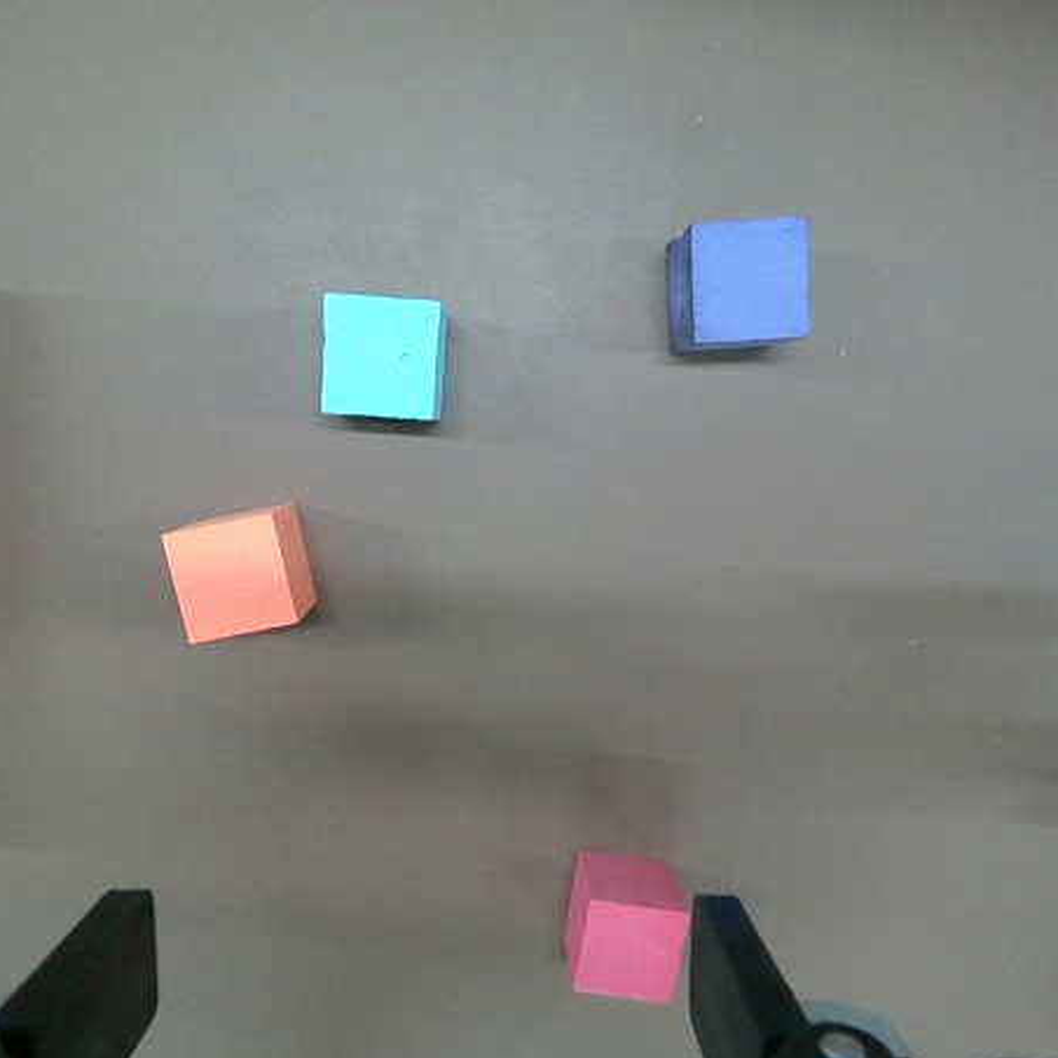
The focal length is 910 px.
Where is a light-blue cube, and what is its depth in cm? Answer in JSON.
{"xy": [380, 356], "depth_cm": 45.3}
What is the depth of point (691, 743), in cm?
55.7
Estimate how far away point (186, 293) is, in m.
0.504
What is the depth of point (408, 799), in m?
0.561
